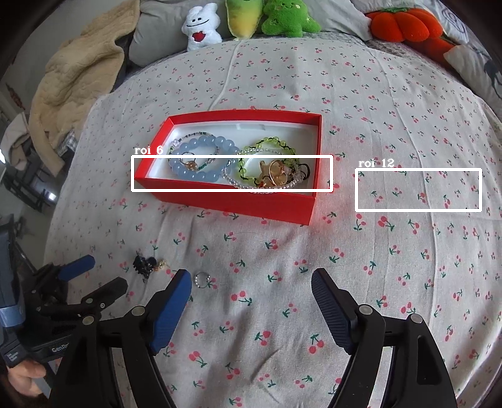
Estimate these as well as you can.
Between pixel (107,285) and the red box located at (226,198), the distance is 13.9 centimeters.
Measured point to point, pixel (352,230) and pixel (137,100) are 51.1 centimeters apart.
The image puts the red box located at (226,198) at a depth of 16.3 centimeters.
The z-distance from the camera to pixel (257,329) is 14.5 centimeters.
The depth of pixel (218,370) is 13.1 centimeters.
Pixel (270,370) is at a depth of 12.2 centimeters.
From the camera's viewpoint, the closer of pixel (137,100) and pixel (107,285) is pixel (107,285).
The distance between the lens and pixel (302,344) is 13.1 centimeters.
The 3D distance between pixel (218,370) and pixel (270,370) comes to 4.8 centimeters.
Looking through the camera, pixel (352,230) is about 16.0 centimeters away.
